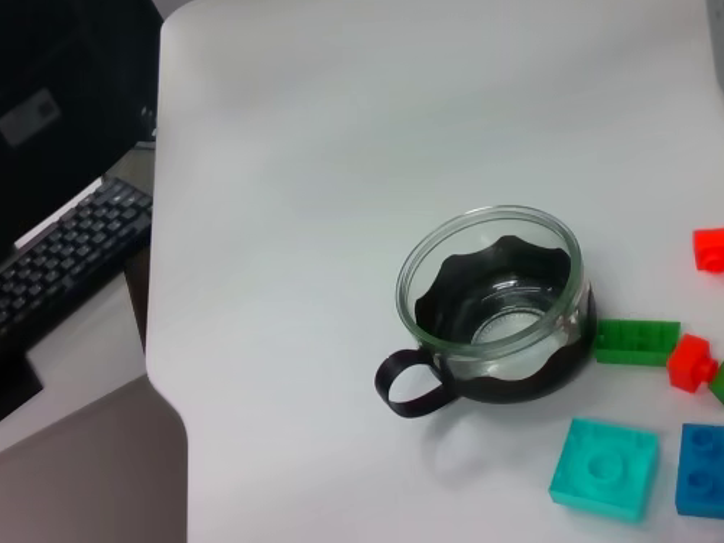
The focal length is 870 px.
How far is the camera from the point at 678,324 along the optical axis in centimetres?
34.1

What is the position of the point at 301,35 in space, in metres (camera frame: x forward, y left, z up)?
(0.633, 0.044, 0.171)

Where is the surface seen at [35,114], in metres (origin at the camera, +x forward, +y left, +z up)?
(0.773, 0.282, 0.136)

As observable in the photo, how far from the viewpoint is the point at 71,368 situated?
0.783 meters

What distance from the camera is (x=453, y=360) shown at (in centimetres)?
33.2

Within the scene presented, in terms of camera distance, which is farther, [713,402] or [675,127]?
[675,127]

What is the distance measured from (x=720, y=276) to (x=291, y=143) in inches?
11.01

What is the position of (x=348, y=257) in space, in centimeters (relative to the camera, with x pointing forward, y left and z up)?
(45.5, 0.7, 0.7)

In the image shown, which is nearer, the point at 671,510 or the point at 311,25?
the point at 671,510

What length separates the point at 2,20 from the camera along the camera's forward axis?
72.1cm

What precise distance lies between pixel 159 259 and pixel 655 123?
28.5cm

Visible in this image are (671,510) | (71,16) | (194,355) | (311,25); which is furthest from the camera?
(71,16)

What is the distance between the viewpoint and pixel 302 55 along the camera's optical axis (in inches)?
24.12

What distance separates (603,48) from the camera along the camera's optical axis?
491 millimetres

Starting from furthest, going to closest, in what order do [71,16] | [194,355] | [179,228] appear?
[71,16] > [179,228] > [194,355]

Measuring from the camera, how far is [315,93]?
1.881 ft

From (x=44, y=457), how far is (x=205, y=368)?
352 mm

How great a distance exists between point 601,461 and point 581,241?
0.396 ft

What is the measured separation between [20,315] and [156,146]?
30.8 centimetres

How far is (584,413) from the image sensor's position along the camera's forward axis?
34.1 cm

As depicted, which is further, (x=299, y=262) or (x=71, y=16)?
(x=71, y=16)

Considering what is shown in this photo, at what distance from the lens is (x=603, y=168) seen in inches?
16.81

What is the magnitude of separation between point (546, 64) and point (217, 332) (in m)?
0.241
